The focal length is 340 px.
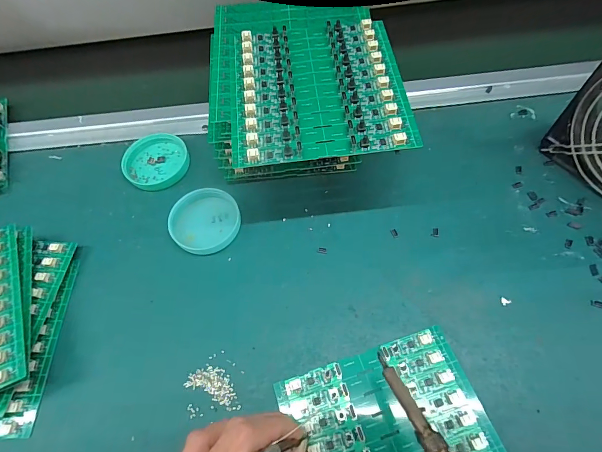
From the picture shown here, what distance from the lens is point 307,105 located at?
0.27 meters

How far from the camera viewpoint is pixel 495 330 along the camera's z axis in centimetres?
26.6

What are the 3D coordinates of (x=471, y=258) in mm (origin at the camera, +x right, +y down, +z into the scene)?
(148, 28, 297)

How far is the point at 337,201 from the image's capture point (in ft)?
1.08

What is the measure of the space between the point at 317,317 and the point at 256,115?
166 mm

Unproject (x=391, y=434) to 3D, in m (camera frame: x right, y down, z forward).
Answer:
(0.062, 0.143, 0.235)

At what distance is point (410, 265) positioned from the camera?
0.971 ft

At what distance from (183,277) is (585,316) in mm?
328

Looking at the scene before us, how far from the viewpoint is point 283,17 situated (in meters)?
0.31

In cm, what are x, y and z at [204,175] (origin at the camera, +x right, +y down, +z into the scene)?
(-10.1, -5.3, 36.0)

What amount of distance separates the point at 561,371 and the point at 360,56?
0.941ft

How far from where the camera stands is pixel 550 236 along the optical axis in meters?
0.30

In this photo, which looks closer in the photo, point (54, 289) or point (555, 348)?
point (555, 348)

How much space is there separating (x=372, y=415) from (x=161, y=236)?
9.21 inches

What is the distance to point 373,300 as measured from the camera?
0.28m

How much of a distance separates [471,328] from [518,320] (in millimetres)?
38

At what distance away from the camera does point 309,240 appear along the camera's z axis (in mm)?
313

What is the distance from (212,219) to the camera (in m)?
0.33

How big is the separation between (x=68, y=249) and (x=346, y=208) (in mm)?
256

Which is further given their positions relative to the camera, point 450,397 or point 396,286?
point 396,286

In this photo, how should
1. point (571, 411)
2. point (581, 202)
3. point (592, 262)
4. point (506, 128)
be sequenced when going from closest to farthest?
point (571, 411)
point (592, 262)
point (581, 202)
point (506, 128)

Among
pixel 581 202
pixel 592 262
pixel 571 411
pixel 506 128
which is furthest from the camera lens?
pixel 506 128

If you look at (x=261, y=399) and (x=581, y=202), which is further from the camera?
(x=581, y=202)
